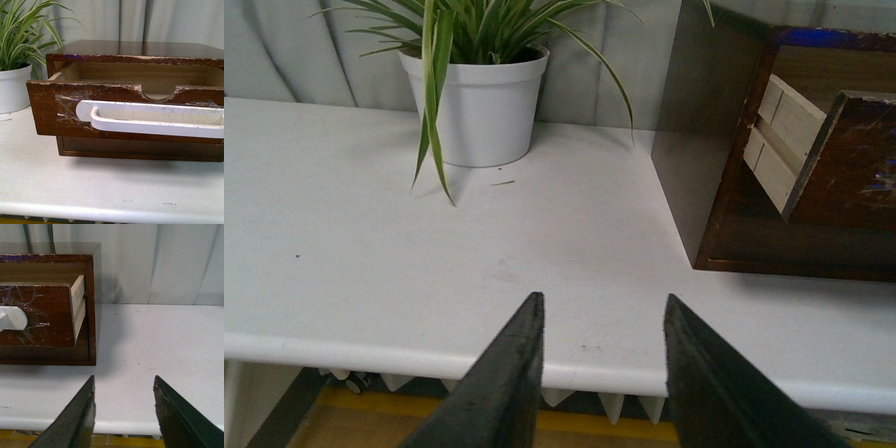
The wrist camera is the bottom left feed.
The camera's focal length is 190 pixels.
Prompt: Which is the closer of the two, the spot at pixel (213, 320) or the drawer seen at (45, 312)? Answer in a sentence.
Response: The drawer seen at (45, 312) is nearer the lens.

Prompt: distance from camera to the spot at pixel (180, 352)? Use cm. Answer in a sentence.
Response: Its depth is about 44.1 cm.

Prompt: Tell me how far into the scene the spot at pixel (138, 291) sits, measured from the camera. Use cm. Tell me briefly.
Response: Around 64.8 cm.

Prompt: Compute the norm of the vector from the spot at pixel (138, 291) to the drawer seen at (45, 312). Use cm. Tell me briefly.
Response: Close to 48.9 cm.

Prompt: How far does the spot at pixel (213, 320) sit from the spot at pixel (180, 329)? Use cm. Answer in a sentence.
Response: I'd say 13.5 cm.

Prompt: Estimate depth: the spot at pixel (222, 319). Use cm. Tell me briefly.
Response: Approximately 59.5 cm.

Prompt: Let me know the depth of the spot at pixel (59, 306). Use cm. Tell me briefly.
Response: About 20.3 cm from the camera.

